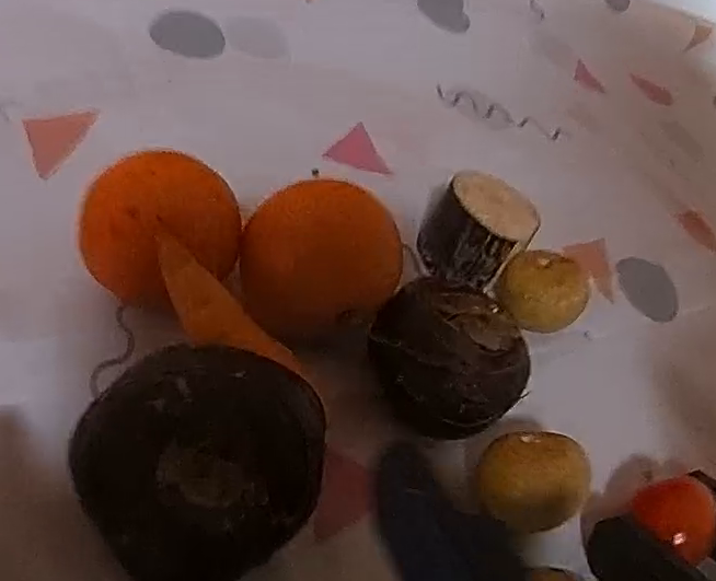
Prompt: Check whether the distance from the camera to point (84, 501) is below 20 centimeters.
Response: yes

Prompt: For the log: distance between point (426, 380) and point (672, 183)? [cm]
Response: 21.8 centimeters

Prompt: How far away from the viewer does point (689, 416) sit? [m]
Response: 0.206 meters

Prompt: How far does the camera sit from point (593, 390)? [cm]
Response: 19.8 centimeters

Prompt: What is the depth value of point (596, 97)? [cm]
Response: 33.6 centimeters

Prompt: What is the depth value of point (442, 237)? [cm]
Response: 20.5 centimeters

